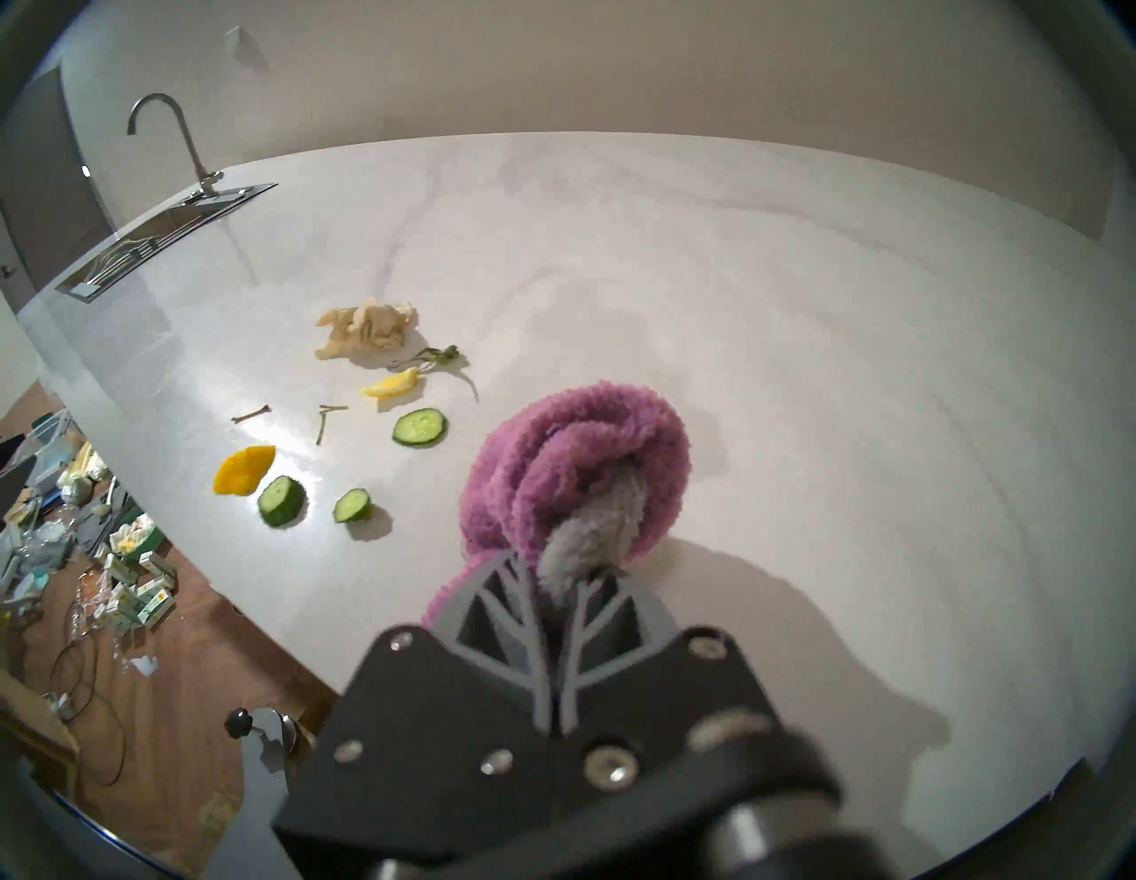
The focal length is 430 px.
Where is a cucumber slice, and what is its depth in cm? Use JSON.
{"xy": [420, 426], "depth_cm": 24.4}
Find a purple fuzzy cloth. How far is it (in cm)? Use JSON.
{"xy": [558, 450], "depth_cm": 9.5}
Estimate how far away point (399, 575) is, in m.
0.184
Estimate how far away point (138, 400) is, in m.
0.308
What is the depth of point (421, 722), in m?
0.057
